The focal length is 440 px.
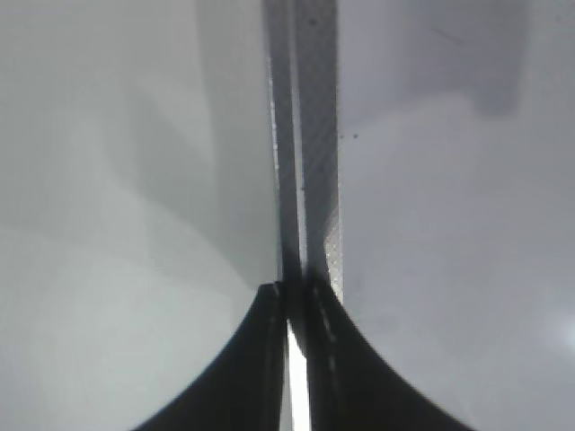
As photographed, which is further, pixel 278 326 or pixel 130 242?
pixel 130 242

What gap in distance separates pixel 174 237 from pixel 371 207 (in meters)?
0.060

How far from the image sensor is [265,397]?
2.77 inches

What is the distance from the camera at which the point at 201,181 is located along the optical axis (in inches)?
5.06

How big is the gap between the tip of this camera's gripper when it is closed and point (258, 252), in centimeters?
2.8

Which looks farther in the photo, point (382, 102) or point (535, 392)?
point (535, 392)

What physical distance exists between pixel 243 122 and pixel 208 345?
7.5cm

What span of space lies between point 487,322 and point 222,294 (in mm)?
88

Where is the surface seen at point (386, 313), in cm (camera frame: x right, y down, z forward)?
(3.2, 3.7, 14.4)

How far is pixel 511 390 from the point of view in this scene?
159 millimetres

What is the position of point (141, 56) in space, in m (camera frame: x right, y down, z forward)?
(-0.038, -0.038, 0.117)

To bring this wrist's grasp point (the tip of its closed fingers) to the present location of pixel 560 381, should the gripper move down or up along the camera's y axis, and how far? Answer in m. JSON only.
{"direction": "down", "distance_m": 0.029}

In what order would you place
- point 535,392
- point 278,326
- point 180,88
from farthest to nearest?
1. point 535,392
2. point 180,88
3. point 278,326

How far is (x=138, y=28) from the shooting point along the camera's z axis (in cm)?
11.5

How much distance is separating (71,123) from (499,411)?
172 mm

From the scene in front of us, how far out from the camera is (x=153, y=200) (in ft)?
0.426

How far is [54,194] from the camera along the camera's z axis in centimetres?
12.8

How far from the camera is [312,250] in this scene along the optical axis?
0.406 feet

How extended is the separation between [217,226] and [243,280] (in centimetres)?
2.0

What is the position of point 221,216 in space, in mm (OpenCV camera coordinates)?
(-20, 5, 132)

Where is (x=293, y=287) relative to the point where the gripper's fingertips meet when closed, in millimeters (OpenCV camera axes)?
(-1, -10, 6)

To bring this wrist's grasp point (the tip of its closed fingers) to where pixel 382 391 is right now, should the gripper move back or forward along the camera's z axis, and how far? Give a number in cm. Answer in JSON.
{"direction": "back", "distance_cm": 4.8}

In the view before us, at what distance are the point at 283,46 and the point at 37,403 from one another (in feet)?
0.465

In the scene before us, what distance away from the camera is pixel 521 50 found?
12.0 cm

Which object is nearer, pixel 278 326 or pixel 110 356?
pixel 278 326

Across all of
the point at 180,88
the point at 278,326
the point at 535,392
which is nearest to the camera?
the point at 278,326

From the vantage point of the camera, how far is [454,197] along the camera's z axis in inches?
5.21
